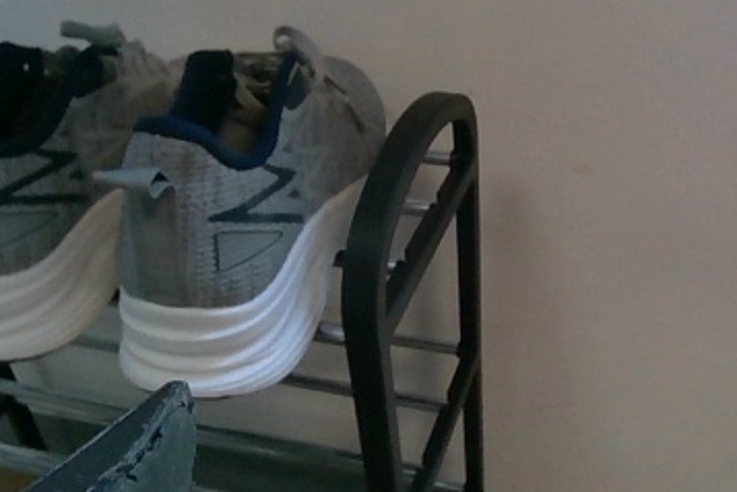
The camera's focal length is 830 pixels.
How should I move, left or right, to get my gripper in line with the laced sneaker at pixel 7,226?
left
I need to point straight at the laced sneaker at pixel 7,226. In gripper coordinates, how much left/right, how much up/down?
left by 20.1 cm, down by 10.1 cm
